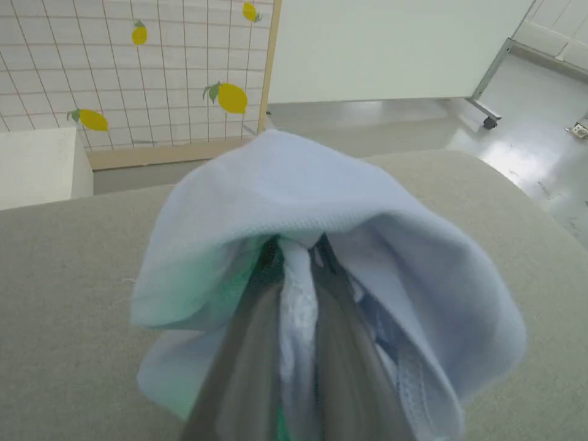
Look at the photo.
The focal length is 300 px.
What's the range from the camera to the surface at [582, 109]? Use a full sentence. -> Along the camera's viewing axis, the surface at [582, 109] is 193.6 cm out.
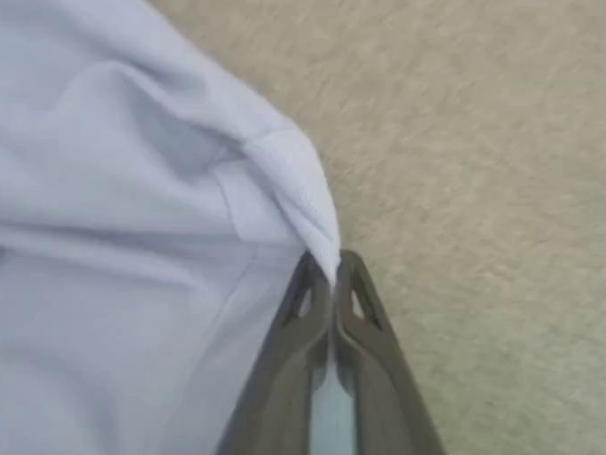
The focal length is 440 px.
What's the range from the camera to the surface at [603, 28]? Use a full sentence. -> Along the camera's viewing axis, the surface at [603, 28] is 13.0 cm out.
